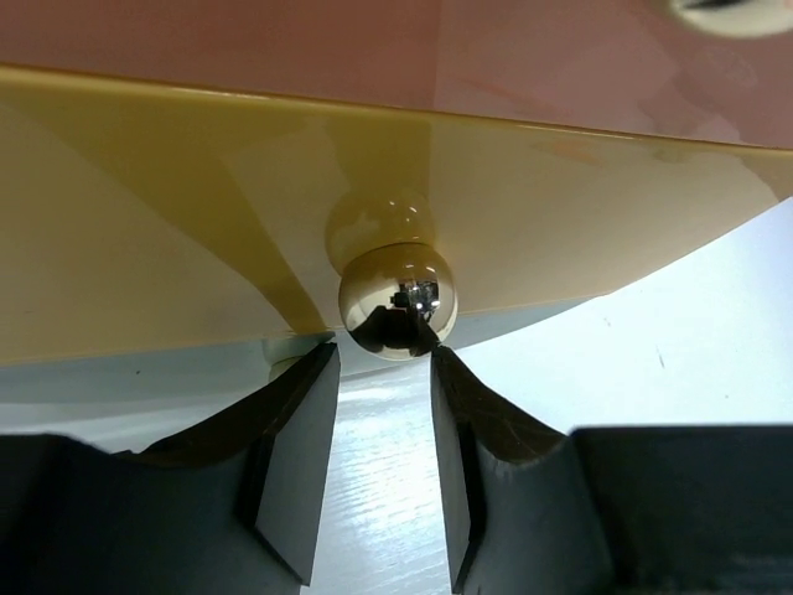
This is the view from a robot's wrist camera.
Determine the physical width of the small round knob at (398,296). I need it in cm.
2.2

Tell me the distance from the viewpoint to the small round knob at (398,296). I need it in cm.
8.8

